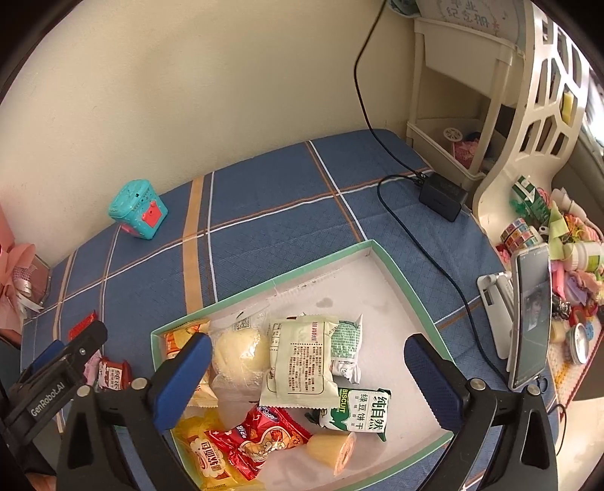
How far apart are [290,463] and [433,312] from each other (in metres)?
0.225

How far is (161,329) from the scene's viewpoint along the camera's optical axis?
227 millimetres

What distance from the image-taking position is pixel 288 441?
0.521 ft

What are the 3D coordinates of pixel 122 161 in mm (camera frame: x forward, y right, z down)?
(330, -380, -216)

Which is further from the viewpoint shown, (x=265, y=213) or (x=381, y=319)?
(x=265, y=213)

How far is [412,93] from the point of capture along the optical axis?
37.5cm

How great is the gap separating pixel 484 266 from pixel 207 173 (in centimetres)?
52.2

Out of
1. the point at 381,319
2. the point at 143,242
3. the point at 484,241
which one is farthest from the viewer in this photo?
the point at 143,242

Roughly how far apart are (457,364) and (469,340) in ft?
0.109

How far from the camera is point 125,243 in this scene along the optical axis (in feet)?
1.140

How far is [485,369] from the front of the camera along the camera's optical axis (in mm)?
188

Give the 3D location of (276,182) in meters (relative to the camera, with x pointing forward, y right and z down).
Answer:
(0.360, -0.049, -0.136)

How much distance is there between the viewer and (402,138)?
0.472 metres

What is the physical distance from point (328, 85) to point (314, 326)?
0.428m

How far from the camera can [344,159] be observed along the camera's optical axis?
0.373 metres

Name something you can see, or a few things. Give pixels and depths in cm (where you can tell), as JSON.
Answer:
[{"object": "red pack", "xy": [264, 442], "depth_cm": 14.9}, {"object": "shallow green-rimmed box", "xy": [400, 276], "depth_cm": 23.0}, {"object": "stand", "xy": [499, 318], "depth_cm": 20.8}, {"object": "cluttered shelf", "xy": [491, 113]}, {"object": "black charger", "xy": [442, 195], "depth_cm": 27.3}, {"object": "cream biscuit pack", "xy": [298, 363], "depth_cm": 17.8}]

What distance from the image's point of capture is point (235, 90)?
0.311 meters

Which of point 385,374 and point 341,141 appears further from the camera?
point 341,141
